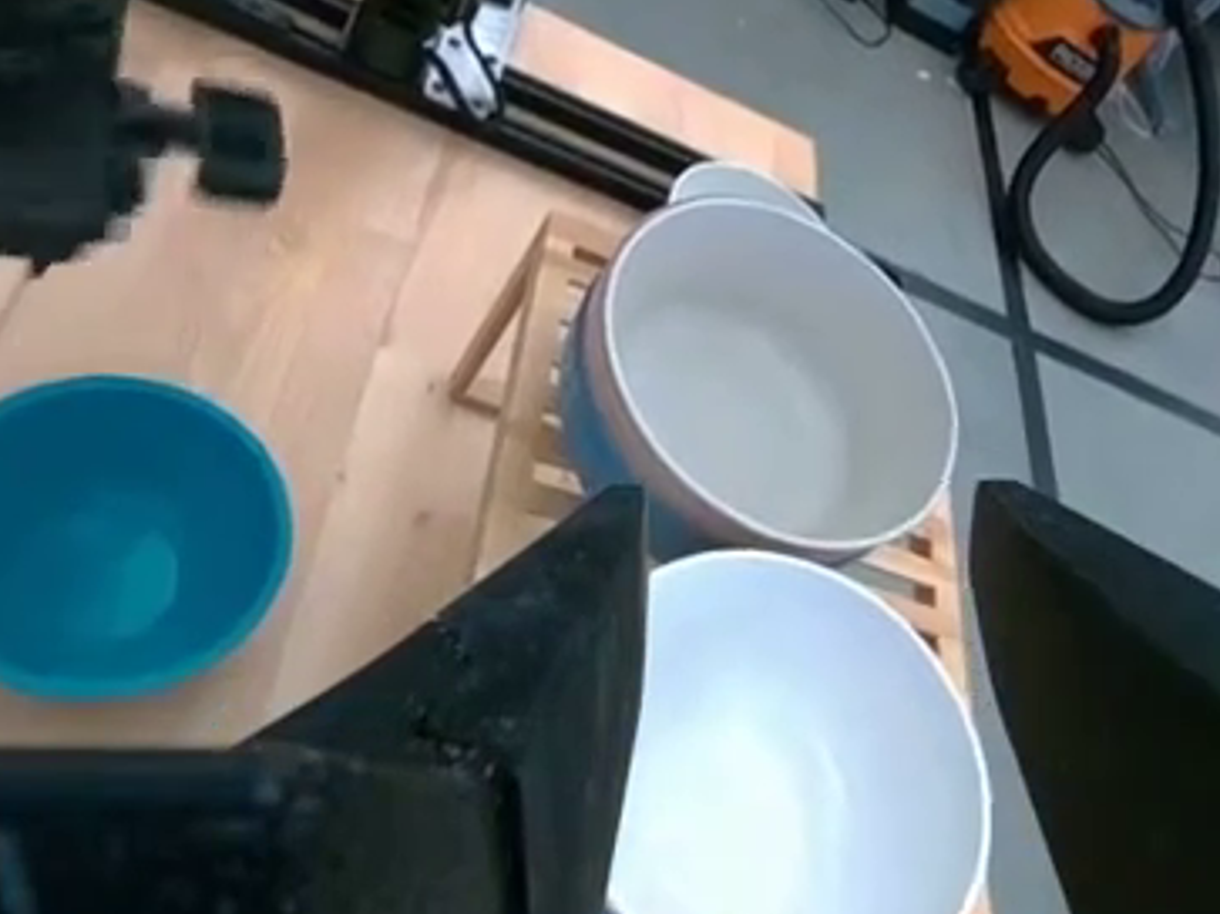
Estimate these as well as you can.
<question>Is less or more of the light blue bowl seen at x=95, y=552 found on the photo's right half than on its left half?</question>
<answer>less</answer>
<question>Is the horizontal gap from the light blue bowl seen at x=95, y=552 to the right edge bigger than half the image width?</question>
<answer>yes</answer>
